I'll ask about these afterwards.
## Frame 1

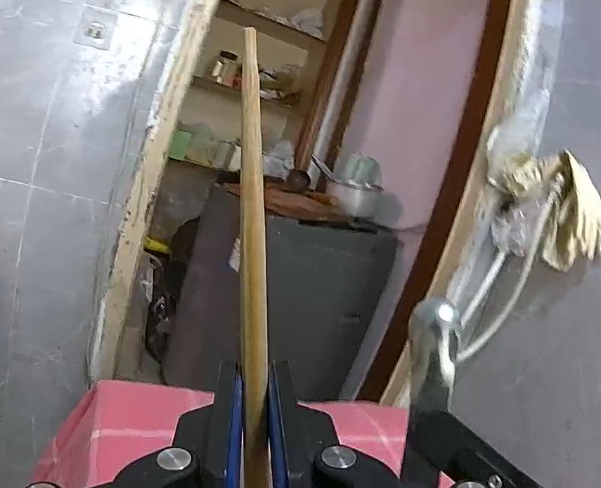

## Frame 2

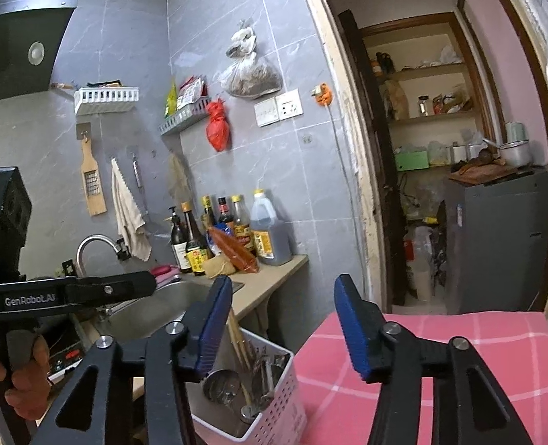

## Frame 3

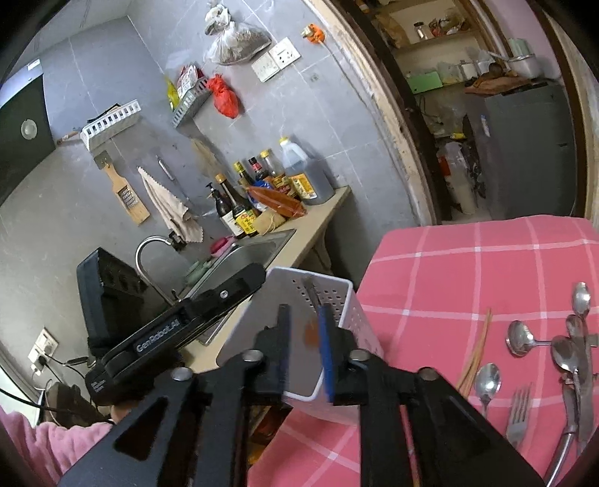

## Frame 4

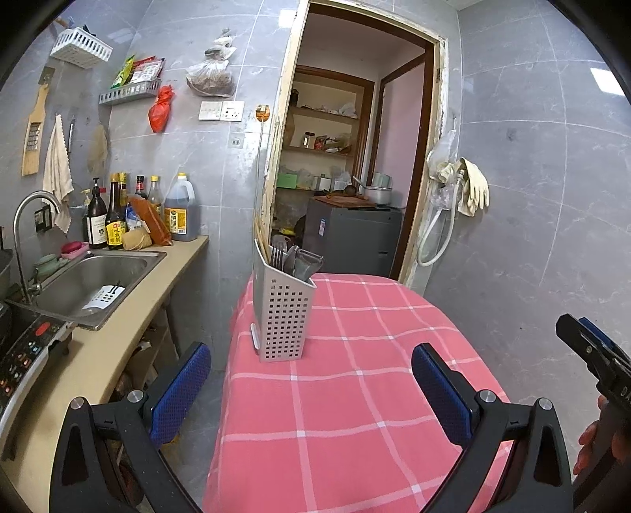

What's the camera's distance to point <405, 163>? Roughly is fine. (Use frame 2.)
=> 156 centimetres
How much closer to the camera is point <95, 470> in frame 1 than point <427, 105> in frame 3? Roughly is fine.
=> 106 centimetres
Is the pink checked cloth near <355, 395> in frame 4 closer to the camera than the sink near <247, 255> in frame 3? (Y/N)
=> Y
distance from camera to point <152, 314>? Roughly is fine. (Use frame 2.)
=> 77 centimetres
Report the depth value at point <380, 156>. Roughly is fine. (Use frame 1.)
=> 163 centimetres
